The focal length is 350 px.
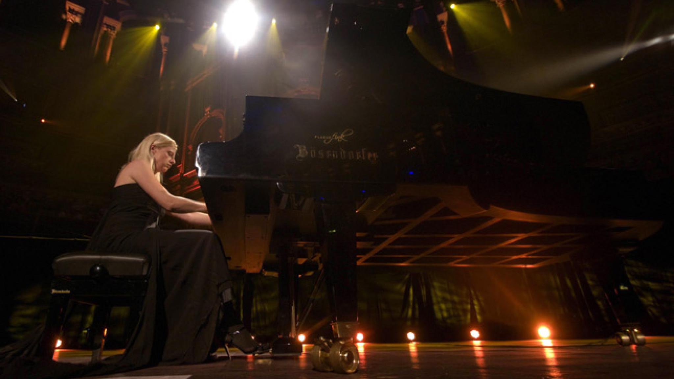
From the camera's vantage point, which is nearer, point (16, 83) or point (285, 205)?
point (285, 205)

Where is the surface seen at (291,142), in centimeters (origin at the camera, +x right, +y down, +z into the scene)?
(-21, -21, 157)

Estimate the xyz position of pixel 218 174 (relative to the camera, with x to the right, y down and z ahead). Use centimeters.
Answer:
(-50, -6, 147)

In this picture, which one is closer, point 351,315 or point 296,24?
point 351,315

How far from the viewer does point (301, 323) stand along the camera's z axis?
256 cm

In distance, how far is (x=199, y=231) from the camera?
5.20 feet

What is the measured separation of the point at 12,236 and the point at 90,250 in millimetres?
5035

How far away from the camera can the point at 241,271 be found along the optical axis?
3.47 meters

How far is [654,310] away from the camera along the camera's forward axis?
14.5 feet

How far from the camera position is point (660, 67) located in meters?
5.32

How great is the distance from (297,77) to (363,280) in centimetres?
591

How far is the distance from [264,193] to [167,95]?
7.58 m

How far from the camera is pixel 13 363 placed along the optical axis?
1.16 meters

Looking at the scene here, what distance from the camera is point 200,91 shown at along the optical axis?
810 cm

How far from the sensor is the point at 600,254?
285 cm

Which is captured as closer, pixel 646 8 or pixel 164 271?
pixel 164 271

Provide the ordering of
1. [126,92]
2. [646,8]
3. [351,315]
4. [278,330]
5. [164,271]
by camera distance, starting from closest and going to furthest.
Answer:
1. [351,315]
2. [164,271]
3. [278,330]
4. [646,8]
5. [126,92]

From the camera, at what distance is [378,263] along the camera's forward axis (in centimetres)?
345

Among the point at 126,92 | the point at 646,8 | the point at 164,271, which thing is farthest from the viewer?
the point at 126,92

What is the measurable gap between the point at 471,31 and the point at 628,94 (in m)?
3.39

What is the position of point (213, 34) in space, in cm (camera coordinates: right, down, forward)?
(-319, -400, 893)

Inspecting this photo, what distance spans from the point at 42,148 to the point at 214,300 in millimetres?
6838

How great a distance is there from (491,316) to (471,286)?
0.48 meters
